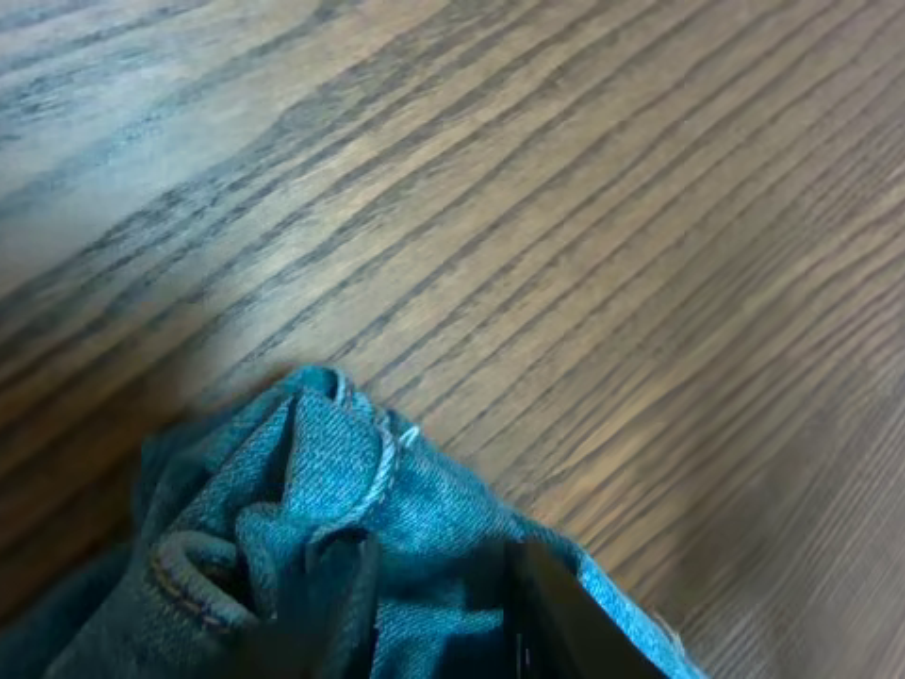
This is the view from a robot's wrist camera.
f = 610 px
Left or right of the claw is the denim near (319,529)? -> left
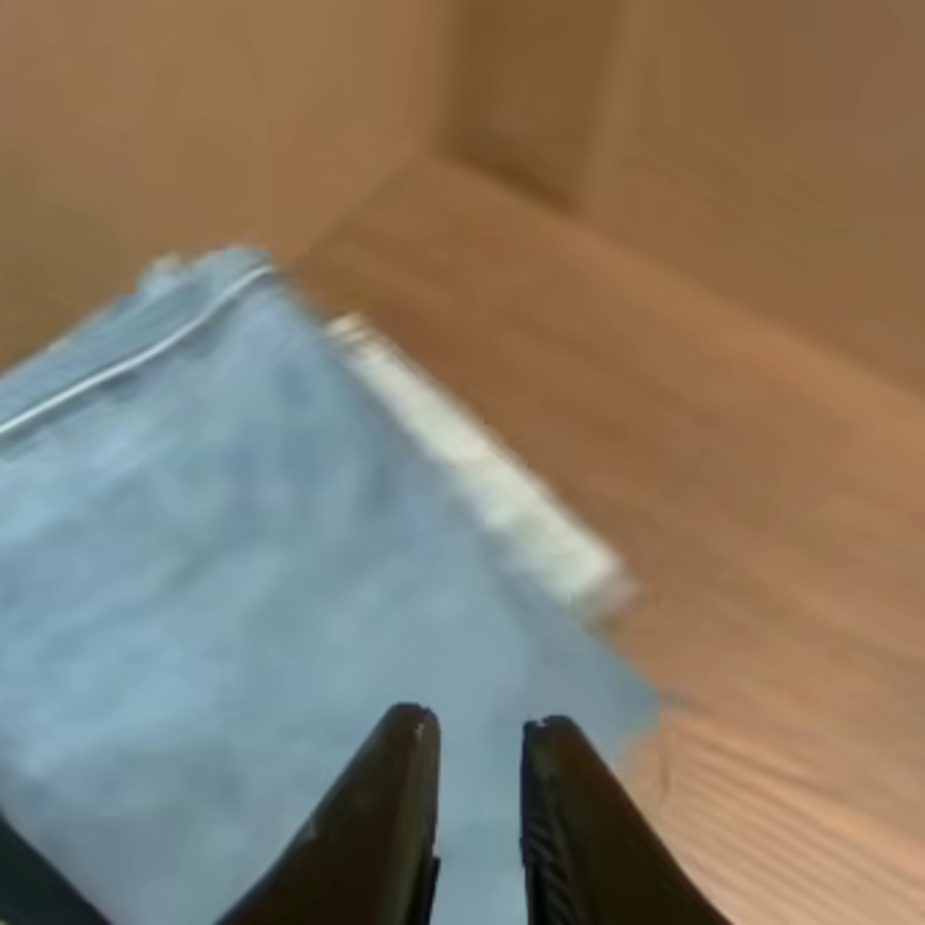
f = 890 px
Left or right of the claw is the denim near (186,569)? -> left
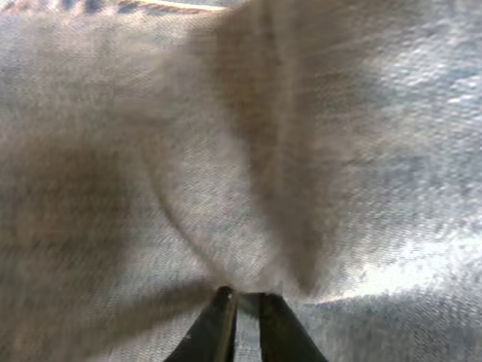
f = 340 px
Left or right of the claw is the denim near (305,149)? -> right
